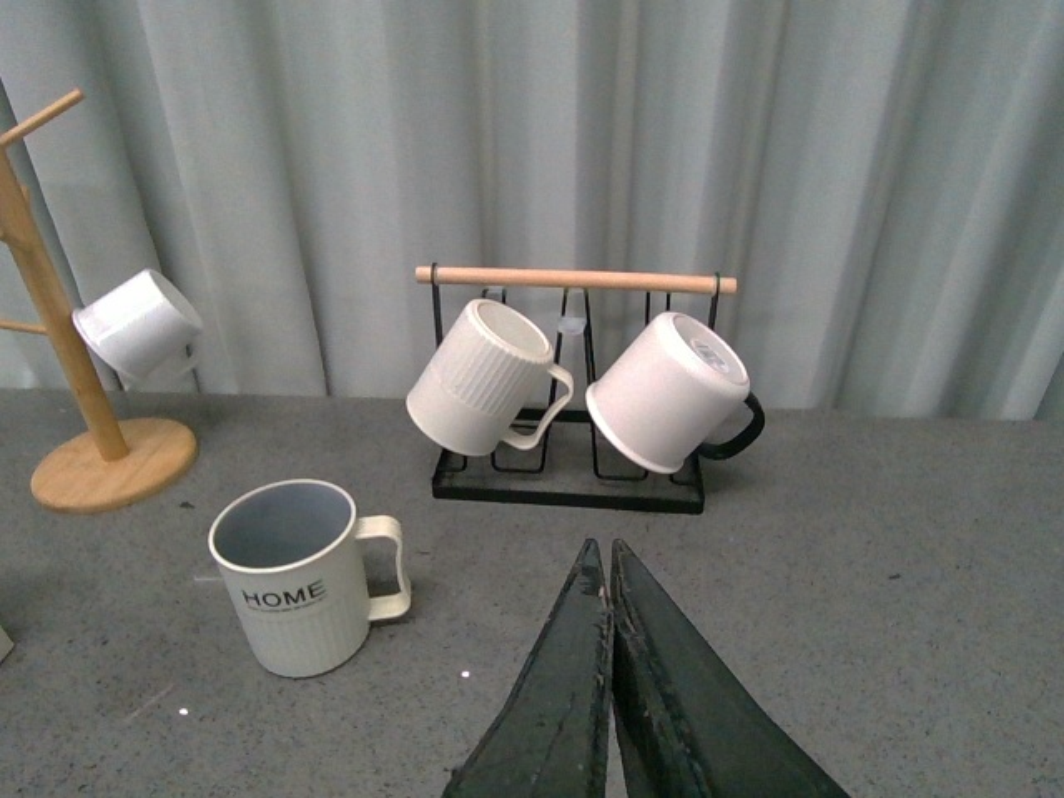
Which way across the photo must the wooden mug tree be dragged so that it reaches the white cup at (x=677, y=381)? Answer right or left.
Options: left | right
right

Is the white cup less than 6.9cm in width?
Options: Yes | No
No

